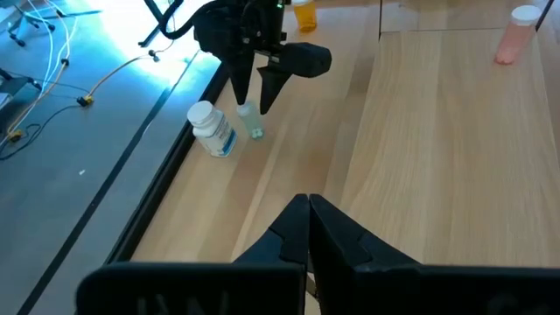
After a 180-degree roll of the camera about its lens axis, is the small pink medicine bottle at pixel 526,14 pictured to the left or right of the white bottle at pixel 214,134?
Answer: left
To slide the white bottle at pixel 214,134 toward the small pink medicine bottle at pixel 526,14, which way should I push it, right or left, from the camera's view?
Answer: right
Ranked by vertical place in the image, with rank 1 nearest the top edge, which of the white bottle at pixel 214,134 or the small pink medicine bottle at pixel 526,14 has the lower-numbered rank?
Answer: the small pink medicine bottle
